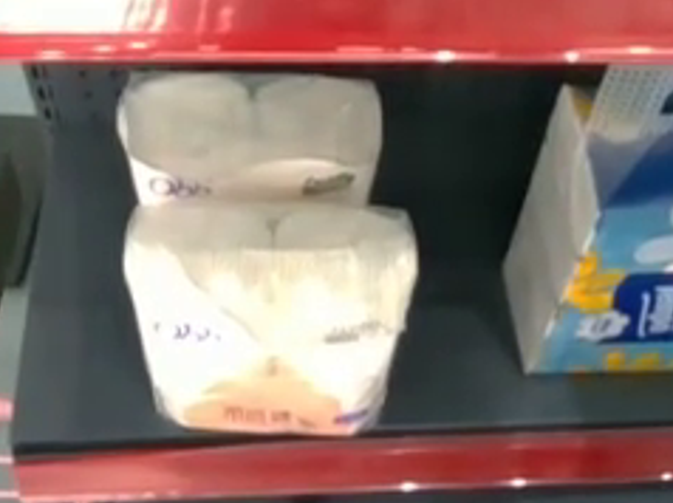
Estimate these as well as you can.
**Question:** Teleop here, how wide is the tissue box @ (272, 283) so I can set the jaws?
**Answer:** 15.8 cm

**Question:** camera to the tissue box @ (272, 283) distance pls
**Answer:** 53.9 cm

